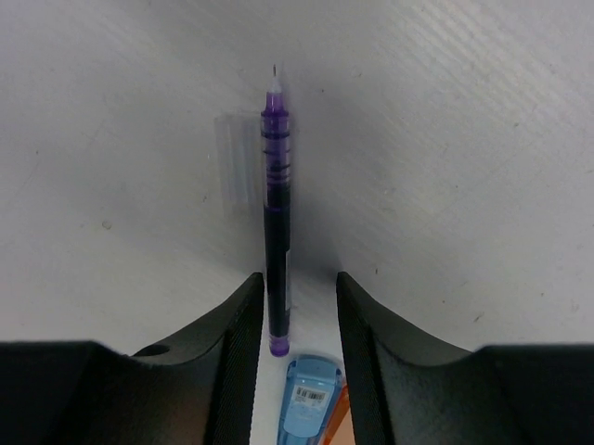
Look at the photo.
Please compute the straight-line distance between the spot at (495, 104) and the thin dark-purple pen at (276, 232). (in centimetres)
around 8.3 cm

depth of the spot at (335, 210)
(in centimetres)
around 13.5 cm

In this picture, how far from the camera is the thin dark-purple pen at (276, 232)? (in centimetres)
around 13.5 cm

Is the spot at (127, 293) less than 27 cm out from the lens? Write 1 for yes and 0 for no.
1

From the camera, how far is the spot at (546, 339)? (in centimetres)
around 15.6 cm

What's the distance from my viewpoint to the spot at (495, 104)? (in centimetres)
around 11.1 cm

